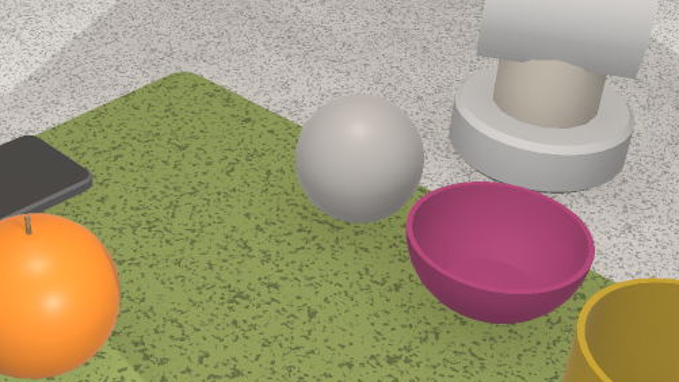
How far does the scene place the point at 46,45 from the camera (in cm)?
80.6

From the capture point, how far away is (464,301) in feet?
1.815

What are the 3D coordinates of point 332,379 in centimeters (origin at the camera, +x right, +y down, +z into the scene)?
(-0.3, 9.3, 54.0)

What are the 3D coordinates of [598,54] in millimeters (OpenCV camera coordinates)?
(150, -79, 649)

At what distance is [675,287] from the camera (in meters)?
0.477

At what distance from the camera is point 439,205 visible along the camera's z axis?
61.4 cm

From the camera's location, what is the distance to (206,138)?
0.714m

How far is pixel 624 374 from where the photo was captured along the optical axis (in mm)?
506

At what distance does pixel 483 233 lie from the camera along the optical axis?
0.626 metres

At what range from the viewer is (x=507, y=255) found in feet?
2.044
